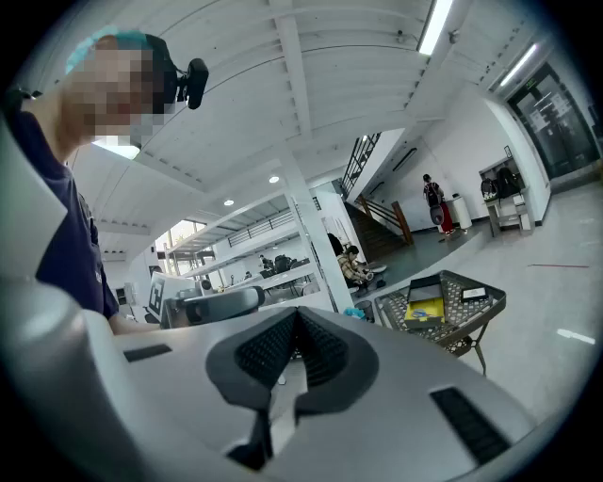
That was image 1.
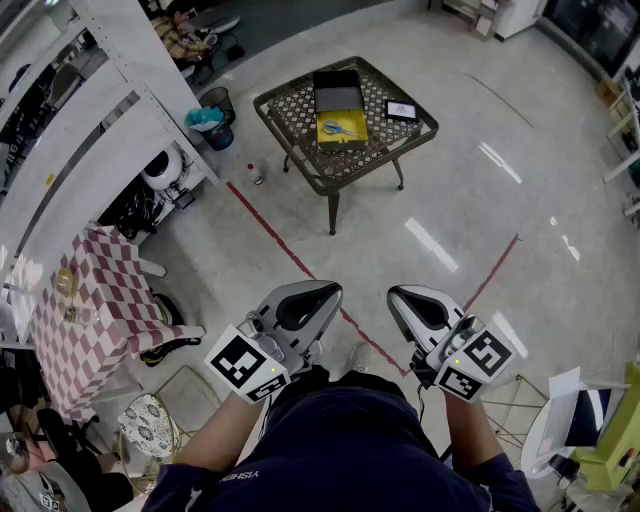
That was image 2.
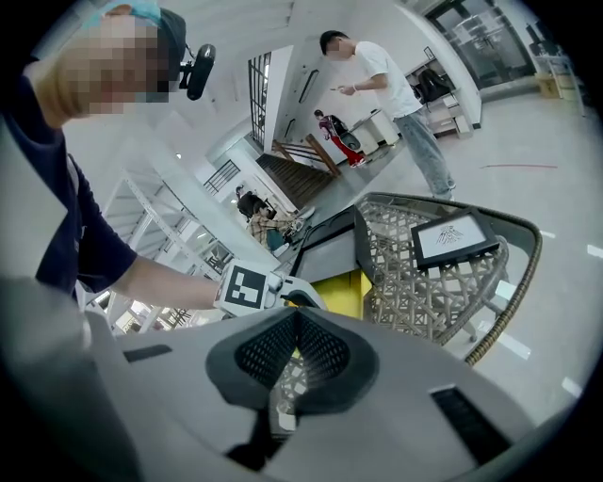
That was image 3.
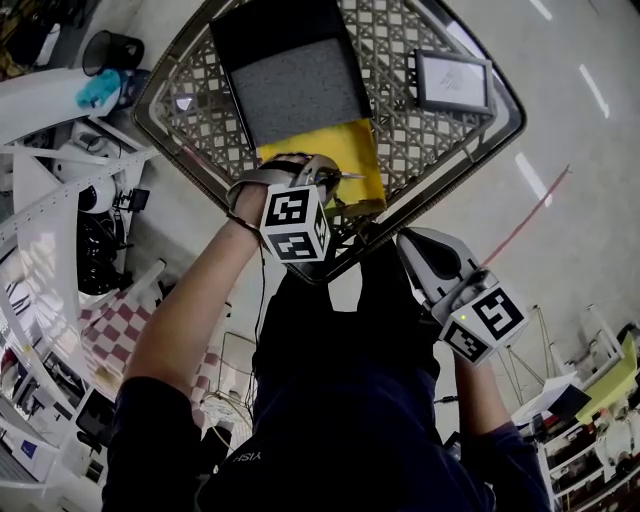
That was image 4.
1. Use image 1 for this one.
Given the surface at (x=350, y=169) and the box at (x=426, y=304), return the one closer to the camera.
box at (x=426, y=304)
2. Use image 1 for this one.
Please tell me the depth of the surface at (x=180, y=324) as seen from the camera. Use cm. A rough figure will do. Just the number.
14
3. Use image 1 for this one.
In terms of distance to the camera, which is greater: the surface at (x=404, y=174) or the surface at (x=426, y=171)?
surface at (x=404, y=174)
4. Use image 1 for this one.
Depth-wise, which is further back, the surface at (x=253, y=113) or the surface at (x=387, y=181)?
surface at (x=387, y=181)
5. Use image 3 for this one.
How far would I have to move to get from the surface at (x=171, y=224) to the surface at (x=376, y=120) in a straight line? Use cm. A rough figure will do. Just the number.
362
